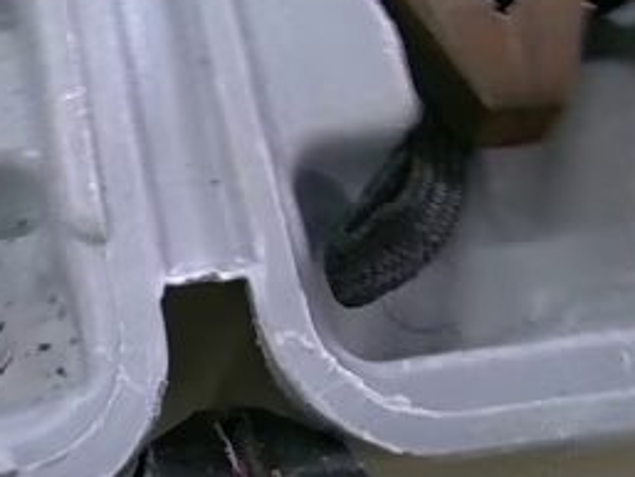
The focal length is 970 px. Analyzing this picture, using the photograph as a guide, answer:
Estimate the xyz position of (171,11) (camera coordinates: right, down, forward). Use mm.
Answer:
(-14, -22, 96)

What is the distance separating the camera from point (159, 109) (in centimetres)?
9.1

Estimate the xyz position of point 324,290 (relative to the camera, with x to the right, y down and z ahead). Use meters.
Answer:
(0.000, 0.005, 0.087)

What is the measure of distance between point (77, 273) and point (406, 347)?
3.3 cm

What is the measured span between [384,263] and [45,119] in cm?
3.4

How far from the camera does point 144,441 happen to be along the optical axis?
78 mm

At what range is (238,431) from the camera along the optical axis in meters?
0.087

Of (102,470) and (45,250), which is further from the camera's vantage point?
(45,250)

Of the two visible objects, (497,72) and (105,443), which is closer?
(105,443)

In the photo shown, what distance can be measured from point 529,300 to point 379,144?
23mm

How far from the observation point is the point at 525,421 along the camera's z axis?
8.3cm

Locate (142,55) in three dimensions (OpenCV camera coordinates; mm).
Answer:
(-17, -17, 93)

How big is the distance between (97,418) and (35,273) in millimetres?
25

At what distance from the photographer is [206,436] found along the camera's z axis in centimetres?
8.6

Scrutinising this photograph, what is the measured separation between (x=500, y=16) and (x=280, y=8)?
2.2cm

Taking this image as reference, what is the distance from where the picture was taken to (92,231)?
0.085 metres

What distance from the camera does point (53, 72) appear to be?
0.091 m

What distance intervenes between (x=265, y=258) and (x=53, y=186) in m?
0.021

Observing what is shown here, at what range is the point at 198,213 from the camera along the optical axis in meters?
0.087

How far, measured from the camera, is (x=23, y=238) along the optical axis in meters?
0.097
